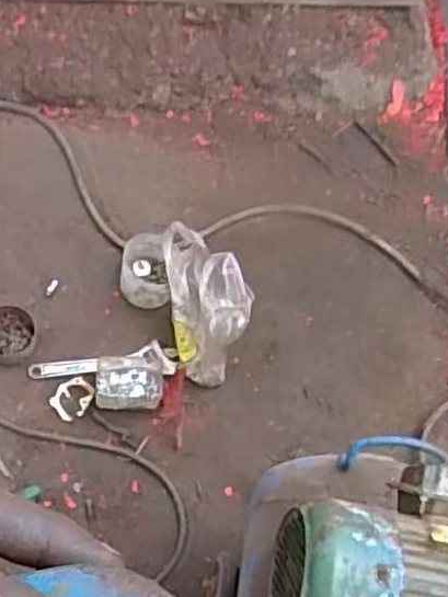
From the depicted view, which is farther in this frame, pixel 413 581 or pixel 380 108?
pixel 380 108

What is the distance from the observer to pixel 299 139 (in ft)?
5.747

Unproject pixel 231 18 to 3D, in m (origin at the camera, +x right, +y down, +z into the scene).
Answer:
(0.006, -0.557, 1.695)

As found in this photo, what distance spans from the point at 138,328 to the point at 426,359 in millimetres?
569

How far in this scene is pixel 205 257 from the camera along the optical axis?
140.5cm

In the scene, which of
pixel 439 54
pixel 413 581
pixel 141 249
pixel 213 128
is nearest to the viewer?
pixel 413 581

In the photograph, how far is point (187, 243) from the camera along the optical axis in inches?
55.18

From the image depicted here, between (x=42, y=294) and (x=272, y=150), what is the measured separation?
0.589m

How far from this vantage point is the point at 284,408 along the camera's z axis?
146.6cm

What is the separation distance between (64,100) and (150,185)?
0.244 metres

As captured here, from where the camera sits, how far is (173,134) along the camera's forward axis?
5.523 ft

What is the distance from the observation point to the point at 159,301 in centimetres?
147.2

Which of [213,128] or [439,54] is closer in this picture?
[213,128]

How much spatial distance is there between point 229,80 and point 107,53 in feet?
0.848

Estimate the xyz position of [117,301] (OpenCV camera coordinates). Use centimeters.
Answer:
(-20.5, 0.7, 148.6)

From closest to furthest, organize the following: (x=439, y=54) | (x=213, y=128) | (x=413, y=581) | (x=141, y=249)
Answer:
(x=413, y=581), (x=141, y=249), (x=213, y=128), (x=439, y=54)

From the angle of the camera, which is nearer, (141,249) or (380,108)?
(141,249)

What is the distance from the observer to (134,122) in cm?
166.0

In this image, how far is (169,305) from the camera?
1471 mm

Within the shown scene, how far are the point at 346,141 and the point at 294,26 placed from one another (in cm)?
25.5

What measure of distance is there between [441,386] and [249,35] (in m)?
0.811

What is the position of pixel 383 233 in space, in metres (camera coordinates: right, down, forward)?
(0.324, -0.125, 1.694)

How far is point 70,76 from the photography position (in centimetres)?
160.4
